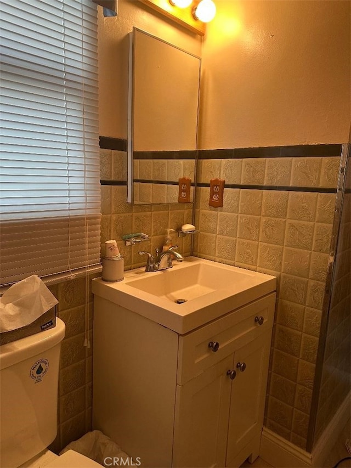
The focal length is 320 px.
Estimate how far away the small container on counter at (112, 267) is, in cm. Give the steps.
Endpoints: (112, 258), (112, 282)
True span ≈ 10.2 cm
Span in the image = 282 − 258 = 24 px
Distance from the camera = focal length × true span / span in the image = 320 × 10.2 / 24 = 136.0 cm
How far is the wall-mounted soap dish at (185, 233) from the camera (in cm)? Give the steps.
Endpoints: (177, 233), (199, 233)
True span ≈ 11.5 cm
Span in the image = 199 − 177 = 22 px
Distance from the camera = focal length × true span / span in the image = 320 × 11.5 / 22 = 167.3 cm
